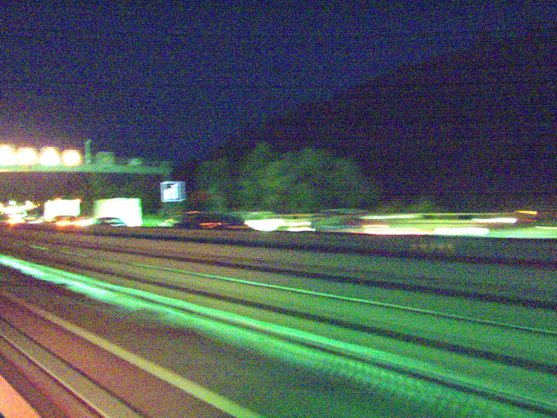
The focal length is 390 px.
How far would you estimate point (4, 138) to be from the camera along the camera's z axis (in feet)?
124

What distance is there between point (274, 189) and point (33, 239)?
3207 cm

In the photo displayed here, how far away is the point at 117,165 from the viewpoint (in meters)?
45.5

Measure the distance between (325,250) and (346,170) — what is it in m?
34.9

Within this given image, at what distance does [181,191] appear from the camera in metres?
50.2

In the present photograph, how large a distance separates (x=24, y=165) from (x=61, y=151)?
141 inches

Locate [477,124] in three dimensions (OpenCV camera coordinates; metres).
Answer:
(40.16, -16.60, 77.07)

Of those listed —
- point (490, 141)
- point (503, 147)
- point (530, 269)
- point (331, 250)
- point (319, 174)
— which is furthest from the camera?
point (490, 141)

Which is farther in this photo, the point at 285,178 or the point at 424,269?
the point at 285,178

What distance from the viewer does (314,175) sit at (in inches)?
1494

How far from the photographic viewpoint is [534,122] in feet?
231

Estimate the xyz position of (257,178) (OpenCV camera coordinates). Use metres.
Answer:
(-2.18, -3.20, 41.02)

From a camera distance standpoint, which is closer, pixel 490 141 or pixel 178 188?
pixel 178 188

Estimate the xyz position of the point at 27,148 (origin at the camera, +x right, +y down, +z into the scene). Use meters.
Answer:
(-24.94, -5.88, 38.87)

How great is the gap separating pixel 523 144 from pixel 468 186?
16.6 metres

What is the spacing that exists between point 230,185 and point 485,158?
51.3 metres

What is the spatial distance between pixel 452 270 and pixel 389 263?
39cm

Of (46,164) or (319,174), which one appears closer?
(319,174)

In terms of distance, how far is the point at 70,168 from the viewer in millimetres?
42045

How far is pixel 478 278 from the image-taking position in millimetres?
2123

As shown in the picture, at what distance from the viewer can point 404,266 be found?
235cm

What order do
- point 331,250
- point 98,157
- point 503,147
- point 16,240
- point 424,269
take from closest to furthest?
point 424,269 → point 331,250 → point 16,240 → point 98,157 → point 503,147

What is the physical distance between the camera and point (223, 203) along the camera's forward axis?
153 ft
